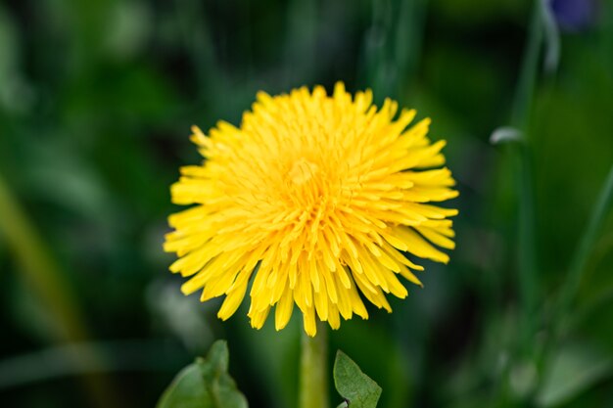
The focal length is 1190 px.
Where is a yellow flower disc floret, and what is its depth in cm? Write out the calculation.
Position in the image: (311, 206)
Endpoints: (165, 246), (448, 171)
Apparent span = √((448 − 165)² + (246 − 171)²) = 293 px
True span ≈ 3.9 cm
Distance from the camera = focal length × true span ÷ apparent span = 1190 × 3.9 ÷ 293 = 15.8 cm
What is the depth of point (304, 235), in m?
0.153
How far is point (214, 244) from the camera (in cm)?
15.7
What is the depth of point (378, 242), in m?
0.150
